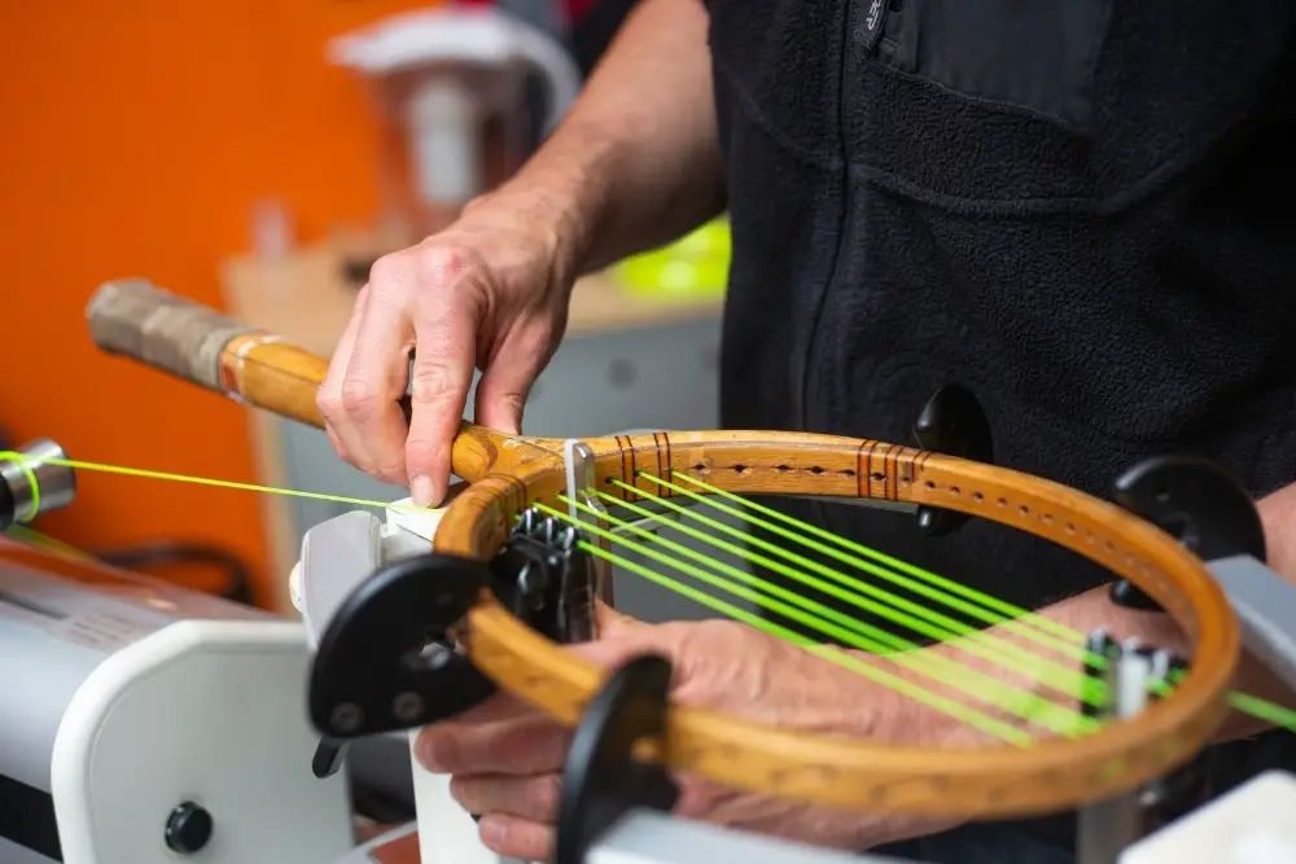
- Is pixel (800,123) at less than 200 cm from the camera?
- yes
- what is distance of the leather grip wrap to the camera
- Estimated at 117.2 cm.
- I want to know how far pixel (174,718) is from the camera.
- It's 98.5 cm away.
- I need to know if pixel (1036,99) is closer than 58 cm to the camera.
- no
